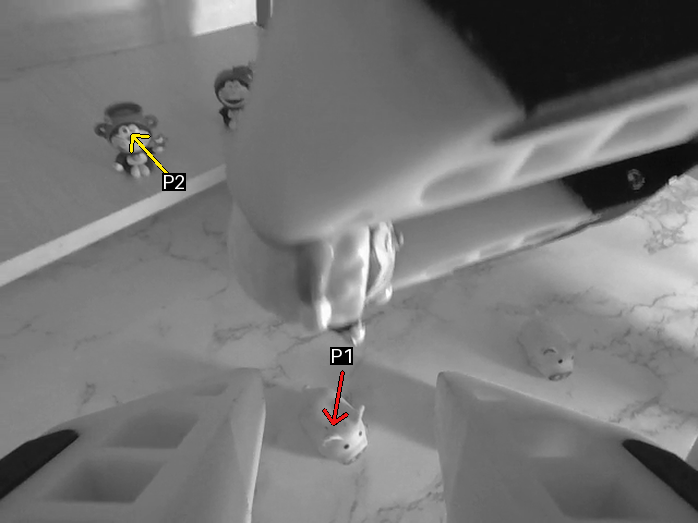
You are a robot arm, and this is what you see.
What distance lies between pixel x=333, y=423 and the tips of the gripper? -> about 16 centimetres
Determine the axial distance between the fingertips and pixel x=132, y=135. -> about 21 centimetres
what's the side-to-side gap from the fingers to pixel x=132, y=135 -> 14 centimetres to the left
